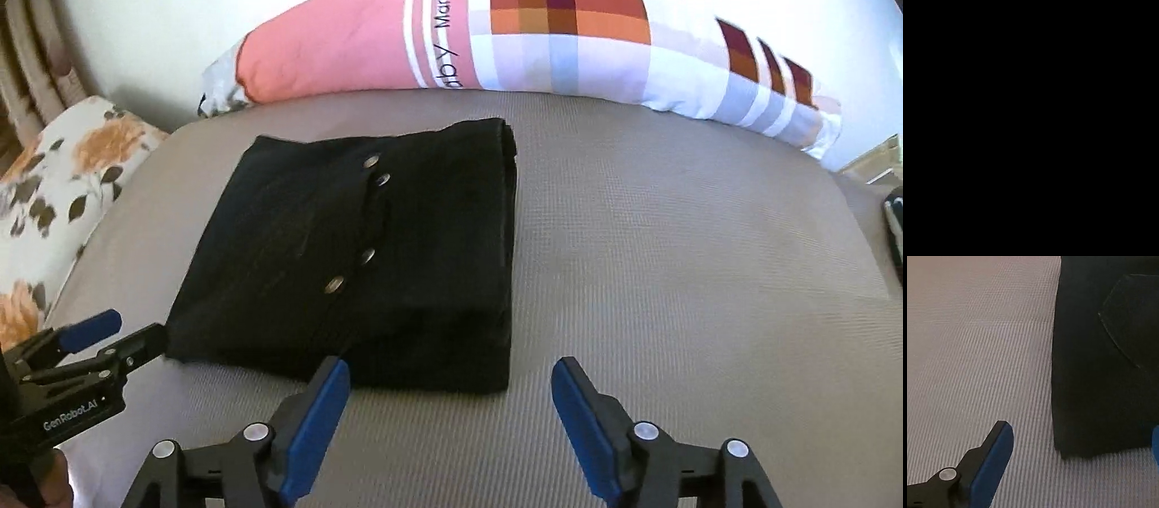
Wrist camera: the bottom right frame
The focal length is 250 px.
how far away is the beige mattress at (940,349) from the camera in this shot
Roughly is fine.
roughly 24 cm
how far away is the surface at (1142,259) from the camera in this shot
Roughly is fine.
roughly 22 cm
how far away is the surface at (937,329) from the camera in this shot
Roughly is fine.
roughly 26 cm
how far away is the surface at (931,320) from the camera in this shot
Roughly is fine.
roughly 27 cm
